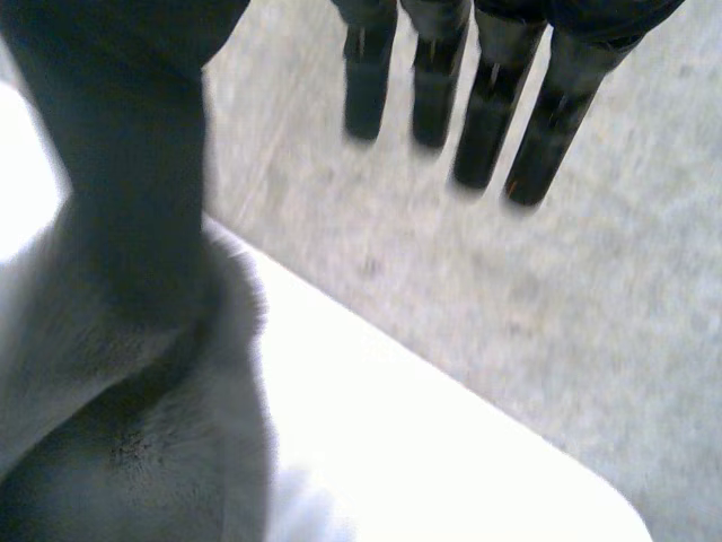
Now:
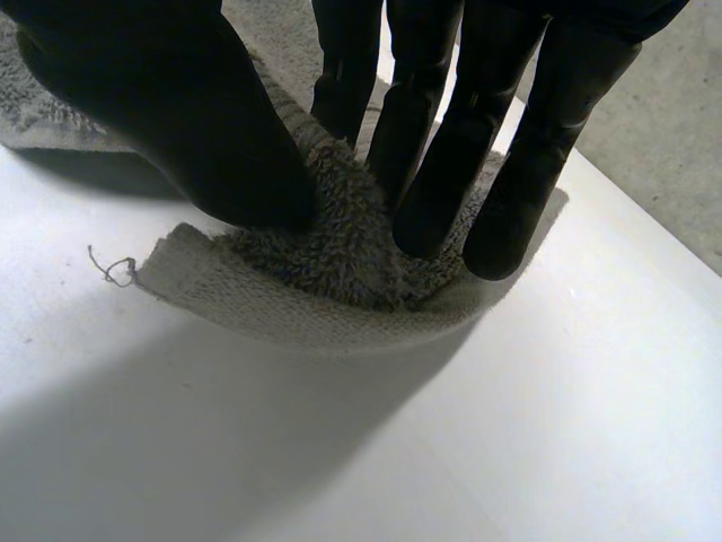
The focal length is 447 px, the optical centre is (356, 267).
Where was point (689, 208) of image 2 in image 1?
[497, 380]
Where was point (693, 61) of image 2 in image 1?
[461, 261]
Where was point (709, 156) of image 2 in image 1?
[497, 335]
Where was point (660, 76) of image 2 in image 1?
[441, 273]
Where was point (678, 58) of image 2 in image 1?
[449, 259]
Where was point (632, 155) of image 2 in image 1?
[439, 340]
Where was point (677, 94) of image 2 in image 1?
[458, 287]
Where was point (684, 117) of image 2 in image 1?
[469, 305]
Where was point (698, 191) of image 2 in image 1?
[499, 365]
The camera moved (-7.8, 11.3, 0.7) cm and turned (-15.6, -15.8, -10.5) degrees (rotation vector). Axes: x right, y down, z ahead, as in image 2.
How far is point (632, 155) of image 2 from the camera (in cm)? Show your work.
Match in image 1: (439, 340)
Lens distortion: small
Without the rotation = (439, 340) rotated by (15.6, 15.8, 10.5) degrees = (570, 246)
Disparity in y = 246 - 155 = 91 px
Pixels from centre = 246 - 267 = -21 px
Depth = (focal length * move down - pixels from centre * move ahead) / disparity = (447 * 11.3 - (-21) * 0.7) / 91 = (5051.1 - (-14.7)) / 91 = 5065.8 / 91 = 55.7 cm
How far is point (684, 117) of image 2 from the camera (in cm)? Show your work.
Match in image 1: (469, 305)
Lens distortion: small
Without the rotation = (469, 305) rotated by (15.6, 15.8, 10.5) degrees = (617, 215)
Disparity in y = 215 - 117 = 98 px
Pixels from centre = 215 - 267 = -52 px
Depth = (focal length * move down - pixels from centre * move ahead) / disparity = (447 * 11.3 - (-52) * 0.7) / 98 = (5051.1 - (-36.4)) / 98 = 5087.5 / 98 = 51.9 cm
